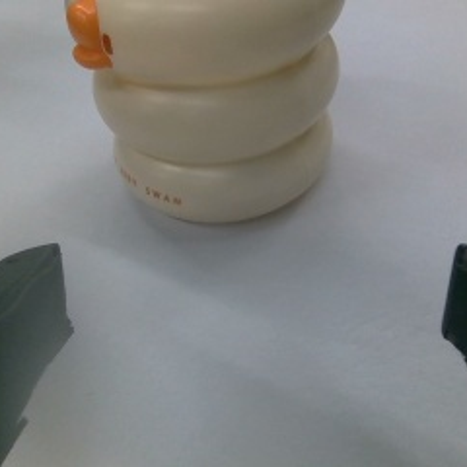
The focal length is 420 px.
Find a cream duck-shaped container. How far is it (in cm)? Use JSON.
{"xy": [216, 69], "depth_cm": 13.2}
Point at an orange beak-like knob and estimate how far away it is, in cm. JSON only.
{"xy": [94, 43], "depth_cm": 13.4}
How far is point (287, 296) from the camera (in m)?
0.16
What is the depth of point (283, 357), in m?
0.14
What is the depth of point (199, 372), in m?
0.14
